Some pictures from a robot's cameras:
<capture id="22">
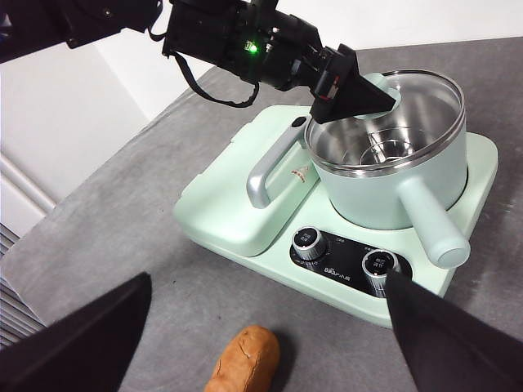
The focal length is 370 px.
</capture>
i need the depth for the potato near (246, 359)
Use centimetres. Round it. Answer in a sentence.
It's roughly 36 centimetres from the lens.

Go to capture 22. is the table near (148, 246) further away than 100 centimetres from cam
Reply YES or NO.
NO.

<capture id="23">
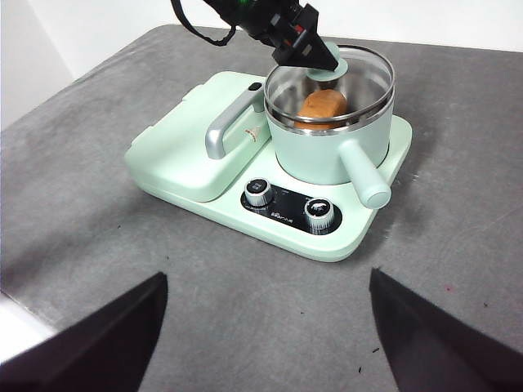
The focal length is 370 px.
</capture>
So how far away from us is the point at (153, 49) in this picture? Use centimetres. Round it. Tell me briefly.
Roughly 97 centimetres.

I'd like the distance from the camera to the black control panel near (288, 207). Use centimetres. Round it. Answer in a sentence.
The depth is 45 centimetres.

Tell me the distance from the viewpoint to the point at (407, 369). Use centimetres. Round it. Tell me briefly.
Roughly 10 centimetres from the viewpoint.

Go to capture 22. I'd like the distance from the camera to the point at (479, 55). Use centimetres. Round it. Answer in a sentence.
The depth is 62 centimetres.

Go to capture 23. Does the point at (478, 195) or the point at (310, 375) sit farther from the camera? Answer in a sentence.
The farther one is the point at (478, 195).

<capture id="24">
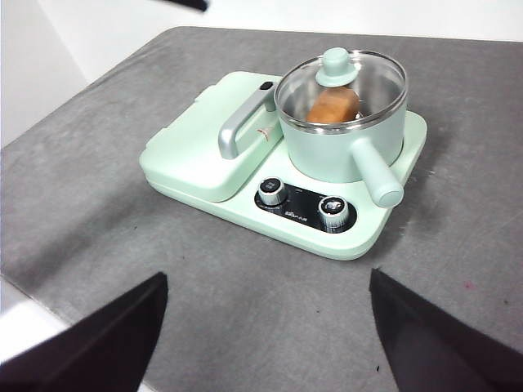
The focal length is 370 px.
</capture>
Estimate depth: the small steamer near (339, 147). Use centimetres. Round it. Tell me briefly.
42 centimetres, roughly.

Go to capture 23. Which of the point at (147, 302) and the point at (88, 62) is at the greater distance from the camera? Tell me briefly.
The point at (88, 62), I'd say.

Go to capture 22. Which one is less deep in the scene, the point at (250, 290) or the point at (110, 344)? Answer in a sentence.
Pretty sure it's the point at (110, 344).

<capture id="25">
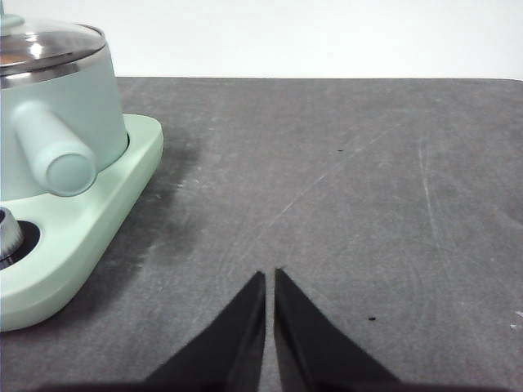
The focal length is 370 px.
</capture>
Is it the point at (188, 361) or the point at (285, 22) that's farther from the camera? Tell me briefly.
Farther: the point at (285, 22)

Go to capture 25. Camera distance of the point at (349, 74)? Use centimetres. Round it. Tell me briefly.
Looks like 68 centimetres.

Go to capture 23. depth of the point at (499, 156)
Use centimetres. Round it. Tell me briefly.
52 centimetres or so.

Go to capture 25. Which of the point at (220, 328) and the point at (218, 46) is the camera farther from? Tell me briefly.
The point at (218, 46), I'd say.

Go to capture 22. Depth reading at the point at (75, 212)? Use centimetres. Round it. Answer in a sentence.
It's about 79 centimetres away.

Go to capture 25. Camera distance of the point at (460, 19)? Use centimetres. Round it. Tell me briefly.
Roughly 62 centimetres from the viewpoint.

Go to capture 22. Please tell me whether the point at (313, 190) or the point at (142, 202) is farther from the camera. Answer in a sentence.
The point at (142, 202) is more distant.

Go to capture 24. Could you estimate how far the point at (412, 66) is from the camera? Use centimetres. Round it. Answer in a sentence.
The depth is 69 centimetres.

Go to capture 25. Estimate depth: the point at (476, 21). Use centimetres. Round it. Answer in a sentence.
The point at (476, 21) sits about 62 centimetres away.

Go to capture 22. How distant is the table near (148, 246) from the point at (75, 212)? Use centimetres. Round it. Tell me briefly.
Estimated: 28 centimetres.

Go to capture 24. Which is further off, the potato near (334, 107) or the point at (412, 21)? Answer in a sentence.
That would be the point at (412, 21).

